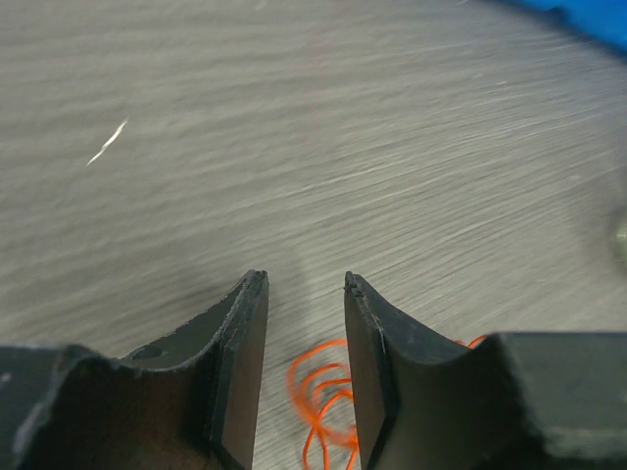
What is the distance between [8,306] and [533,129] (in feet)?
1.053

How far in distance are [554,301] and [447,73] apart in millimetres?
166

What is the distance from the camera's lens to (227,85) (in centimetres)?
19.3

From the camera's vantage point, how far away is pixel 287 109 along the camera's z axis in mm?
203

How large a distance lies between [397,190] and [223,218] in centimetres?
10.0

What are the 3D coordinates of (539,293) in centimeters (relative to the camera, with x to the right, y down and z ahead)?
(14.6, 3.7, 24.8)

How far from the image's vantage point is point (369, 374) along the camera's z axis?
0.298 feet

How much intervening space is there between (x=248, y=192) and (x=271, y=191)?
0.039ft

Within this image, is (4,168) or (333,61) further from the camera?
(333,61)

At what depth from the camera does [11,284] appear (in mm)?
145

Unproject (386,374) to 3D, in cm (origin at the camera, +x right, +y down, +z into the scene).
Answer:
(1.4, 2.6, 7.4)

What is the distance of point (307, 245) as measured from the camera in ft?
0.636

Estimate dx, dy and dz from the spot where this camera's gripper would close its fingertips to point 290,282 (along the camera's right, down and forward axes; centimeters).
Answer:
(-0.8, 0.4, 3.8)

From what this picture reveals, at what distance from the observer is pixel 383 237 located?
21.1cm

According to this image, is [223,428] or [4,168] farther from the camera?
[4,168]

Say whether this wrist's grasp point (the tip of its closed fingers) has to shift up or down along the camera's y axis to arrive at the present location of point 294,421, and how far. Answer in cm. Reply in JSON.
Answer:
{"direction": "down", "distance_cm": 6.6}

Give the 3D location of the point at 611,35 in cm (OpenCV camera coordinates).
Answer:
(23.8, -16.2, 30.6)

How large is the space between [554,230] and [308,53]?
0.202m

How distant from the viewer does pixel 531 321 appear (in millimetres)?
241

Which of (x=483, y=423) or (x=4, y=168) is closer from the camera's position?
(x=483, y=423)

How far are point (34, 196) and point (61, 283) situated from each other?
0.121ft

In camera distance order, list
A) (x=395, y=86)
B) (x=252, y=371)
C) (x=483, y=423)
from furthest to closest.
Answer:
(x=395, y=86)
(x=252, y=371)
(x=483, y=423)

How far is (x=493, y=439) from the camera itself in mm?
39

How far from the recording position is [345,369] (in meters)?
0.189

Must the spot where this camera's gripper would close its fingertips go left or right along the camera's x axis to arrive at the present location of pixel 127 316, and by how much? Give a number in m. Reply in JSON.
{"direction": "left", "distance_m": 0.074}

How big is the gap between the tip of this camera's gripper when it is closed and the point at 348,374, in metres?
0.067

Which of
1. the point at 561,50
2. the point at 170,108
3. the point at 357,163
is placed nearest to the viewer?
the point at 170,108
